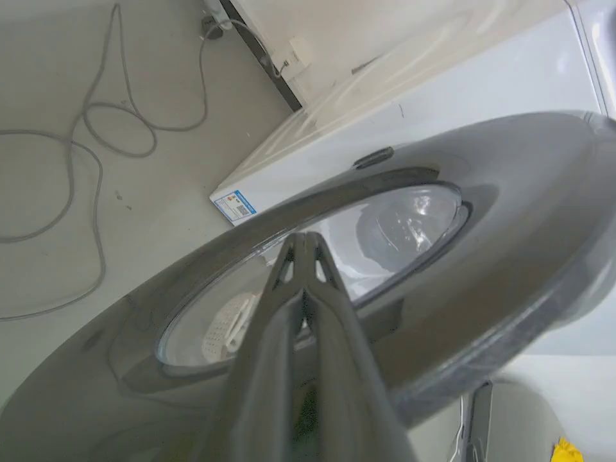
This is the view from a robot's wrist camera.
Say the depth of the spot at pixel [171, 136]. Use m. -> The depth is 0.757 metres.
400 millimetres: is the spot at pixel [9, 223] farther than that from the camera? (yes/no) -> yes
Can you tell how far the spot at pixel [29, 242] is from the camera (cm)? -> 52.6 centimetres or so.
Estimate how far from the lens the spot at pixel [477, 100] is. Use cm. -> 36.8 centimetres, roughly.
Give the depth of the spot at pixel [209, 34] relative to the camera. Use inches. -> Maybe 35.6 inches.
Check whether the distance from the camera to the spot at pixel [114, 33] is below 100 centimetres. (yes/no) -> yes
